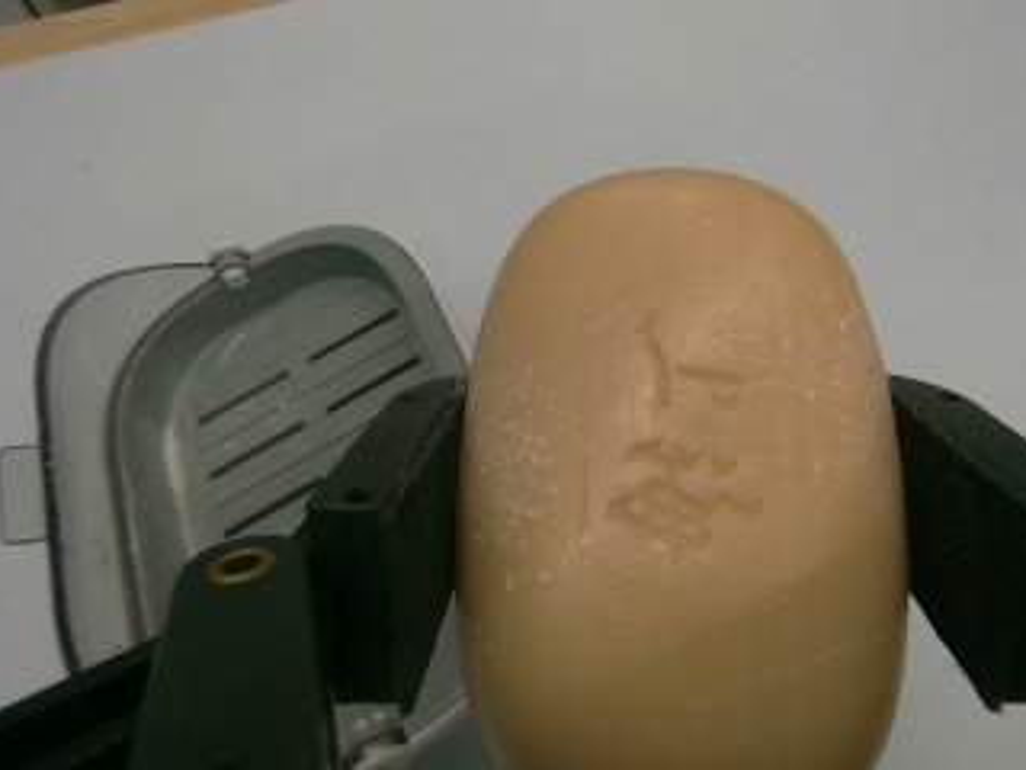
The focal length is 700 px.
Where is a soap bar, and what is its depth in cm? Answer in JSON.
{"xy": [678, 537], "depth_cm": 7.0}
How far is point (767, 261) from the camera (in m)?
0.084
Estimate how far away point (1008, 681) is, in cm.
6.9
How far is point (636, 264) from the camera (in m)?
0.083
